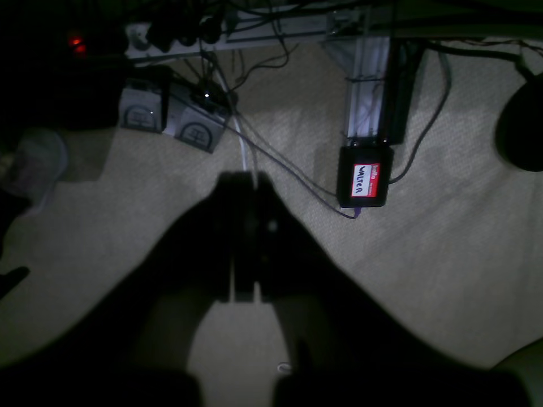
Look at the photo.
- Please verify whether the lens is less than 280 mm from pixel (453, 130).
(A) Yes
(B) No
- B
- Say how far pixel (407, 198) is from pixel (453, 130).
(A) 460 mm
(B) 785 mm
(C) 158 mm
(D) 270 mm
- C
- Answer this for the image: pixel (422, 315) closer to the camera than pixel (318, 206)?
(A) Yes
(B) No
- B
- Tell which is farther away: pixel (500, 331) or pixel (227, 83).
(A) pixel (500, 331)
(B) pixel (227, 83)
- A
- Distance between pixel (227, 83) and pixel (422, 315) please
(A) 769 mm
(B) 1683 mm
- A
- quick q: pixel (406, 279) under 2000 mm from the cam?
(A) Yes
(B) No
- A
